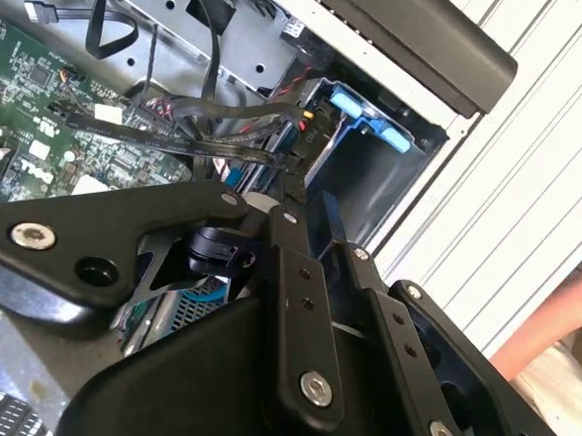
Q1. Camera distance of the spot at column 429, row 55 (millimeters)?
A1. 176 millimeters.

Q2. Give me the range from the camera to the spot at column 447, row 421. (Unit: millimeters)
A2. 69 millimeters.

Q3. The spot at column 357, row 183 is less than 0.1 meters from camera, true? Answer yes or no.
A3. No.

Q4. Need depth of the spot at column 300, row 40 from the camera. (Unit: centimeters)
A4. 19.7 centimeters.

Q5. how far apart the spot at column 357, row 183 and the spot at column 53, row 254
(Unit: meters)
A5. 0.225 meters.

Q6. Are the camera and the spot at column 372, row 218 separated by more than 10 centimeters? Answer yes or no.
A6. Yes.

